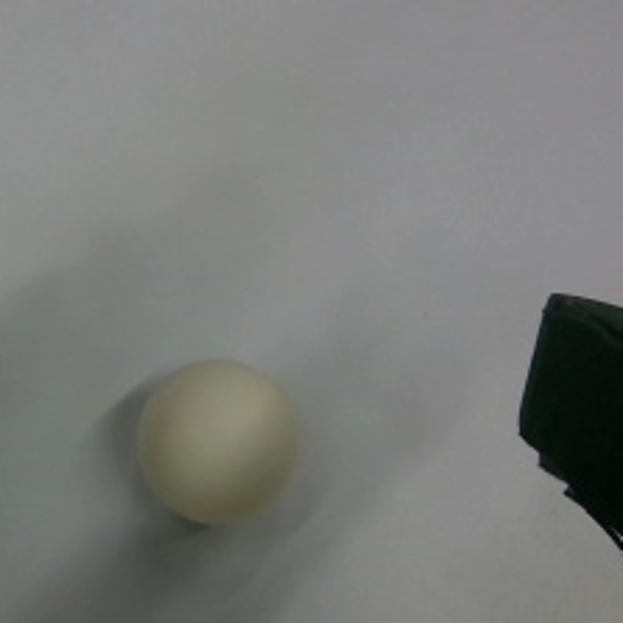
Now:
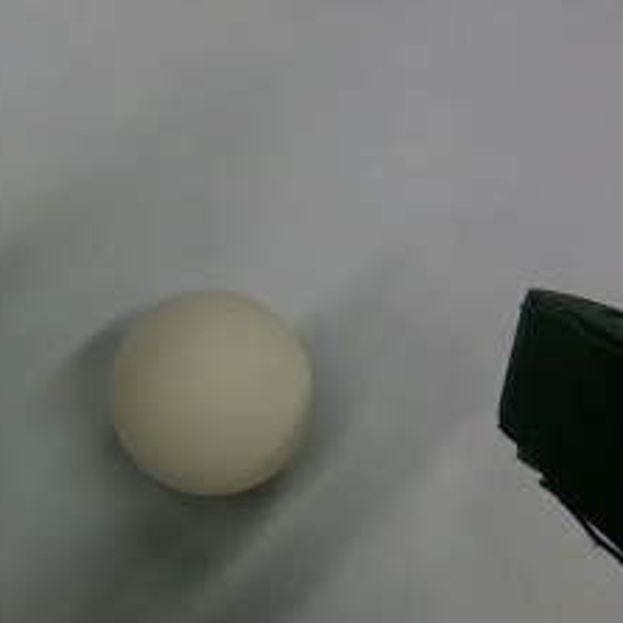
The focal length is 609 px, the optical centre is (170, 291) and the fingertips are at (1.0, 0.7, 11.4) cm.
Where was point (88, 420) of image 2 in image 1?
[117, 470]
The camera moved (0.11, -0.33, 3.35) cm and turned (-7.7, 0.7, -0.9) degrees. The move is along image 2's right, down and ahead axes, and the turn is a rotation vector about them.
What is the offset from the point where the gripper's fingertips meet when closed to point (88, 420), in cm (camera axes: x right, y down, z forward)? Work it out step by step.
Match in image 1: (117, 470)
Lens distortion: small
Corrected for the turn = (117, 470) rotated by (7.7, -0.7, 0.9) degrees = (109, 383)
Parallax in y = 383 - 420 = -37 px
Pixels from centre = 383 - 291 = 92 px
Depth = (focal length × move down - pixels from centre × move ahead) / parallax = (609 × (-0.33) - 92 × 3.35) / (-37) = (-200.97 - 308.2) / (-37) = -509.17 / (-37) = 13.8 cm
Right of the camera = (x - centre x) × depth / focal length = (88 - 170) × 13.8 / 609 = -1.9 cm
Down from the camera = (y - centre y) × depth / focal length = (420 - 291) × 13.8 / 609 = 2.9 cm
Offset = (right, down, depth) - fingertips = (-1.9, 2.9, 13.8) - (1.0, 0.7, 11.4) = (-2.9, 2.2, 2.4) cm
Between the fingers? no
